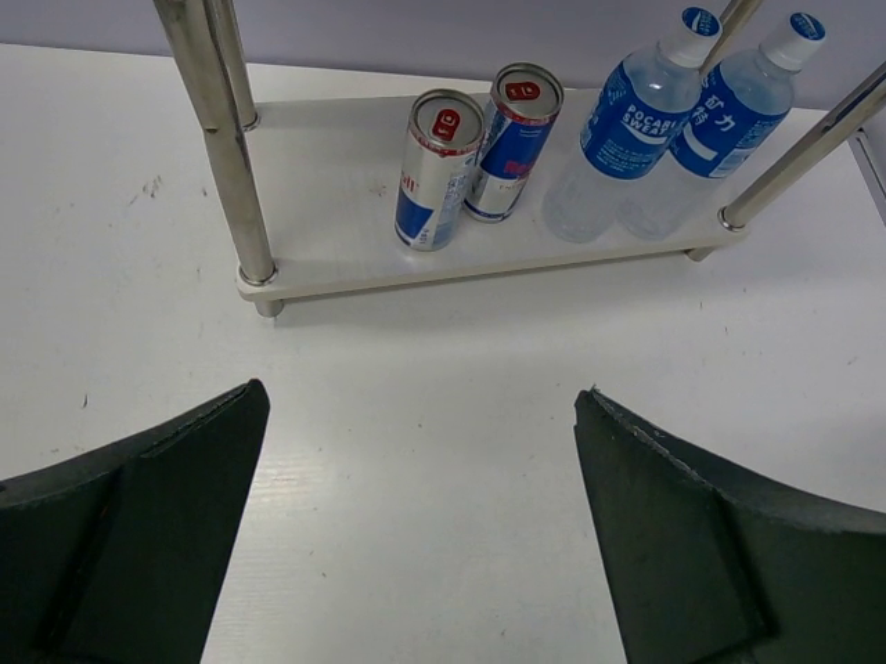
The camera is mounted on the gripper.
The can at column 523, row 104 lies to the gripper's right.
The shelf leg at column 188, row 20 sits 7.2 inches from the gripper's fingertips.
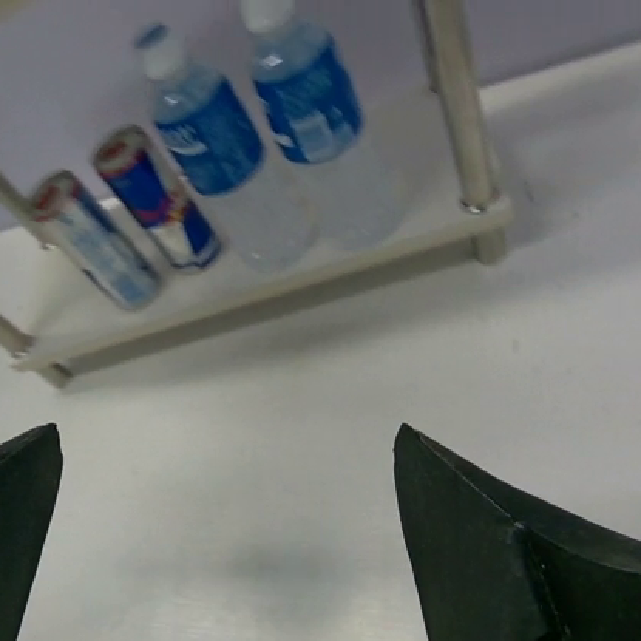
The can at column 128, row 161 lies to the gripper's left.
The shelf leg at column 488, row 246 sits 16.6 inches from the gripper's fingertips.
